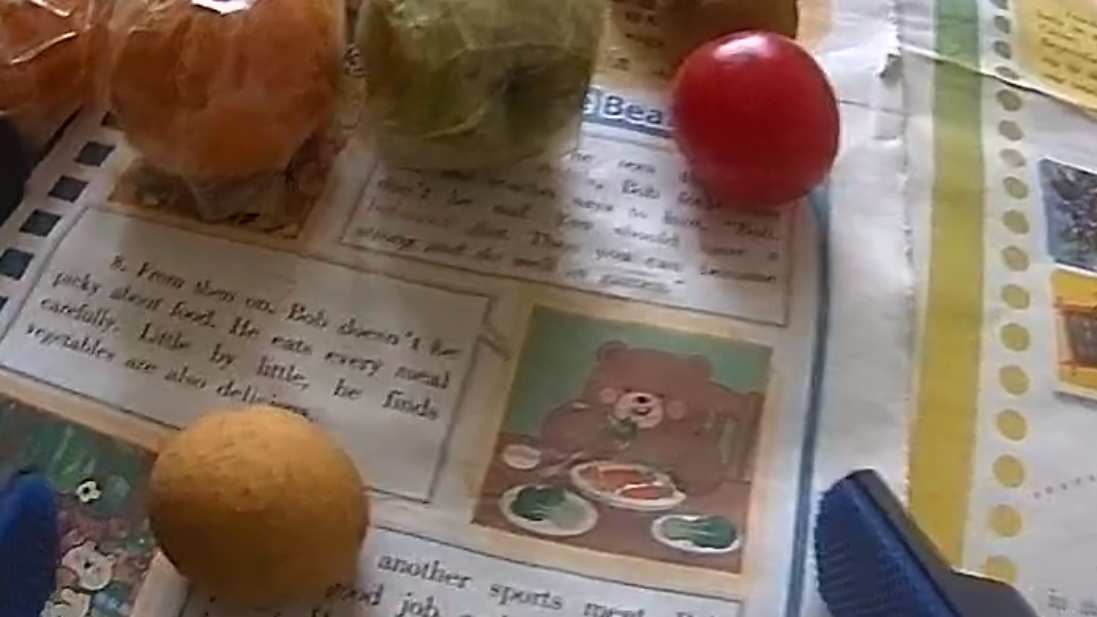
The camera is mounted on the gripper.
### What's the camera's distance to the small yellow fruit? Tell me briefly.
Measured from the camera, the small yellow fruit is 4.3 inches away.

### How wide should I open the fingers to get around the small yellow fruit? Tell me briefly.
Measured across, the small yellow fruit comes to 1.1 inches.

